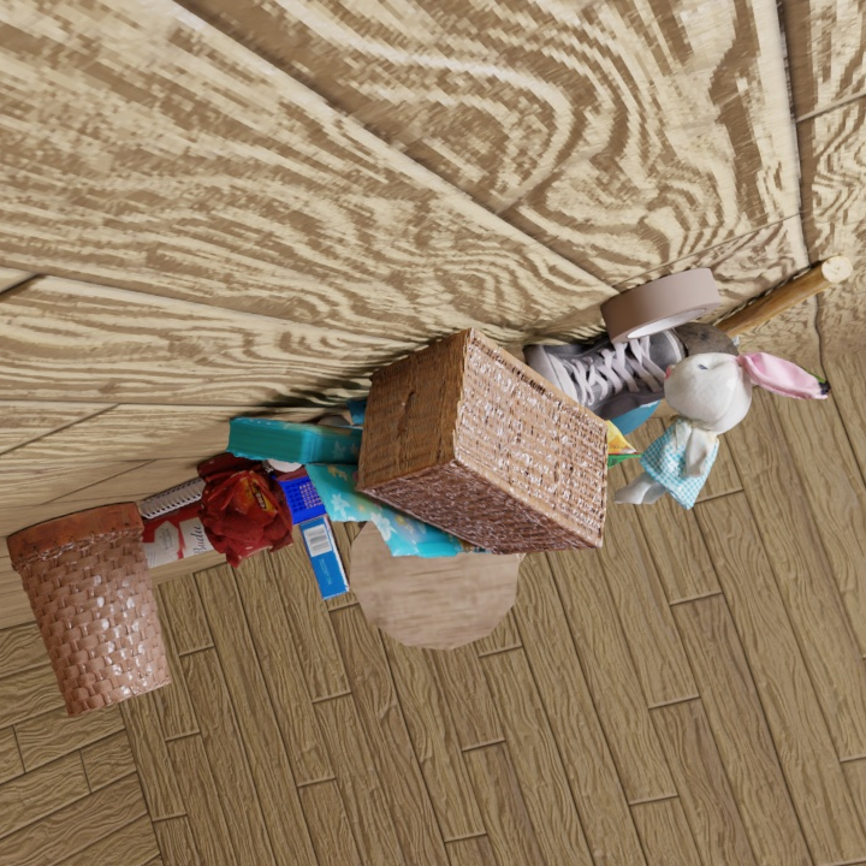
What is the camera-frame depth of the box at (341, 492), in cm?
94.4
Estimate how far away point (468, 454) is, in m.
0.830
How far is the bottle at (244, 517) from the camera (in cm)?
111.1
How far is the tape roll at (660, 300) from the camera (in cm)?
91.5
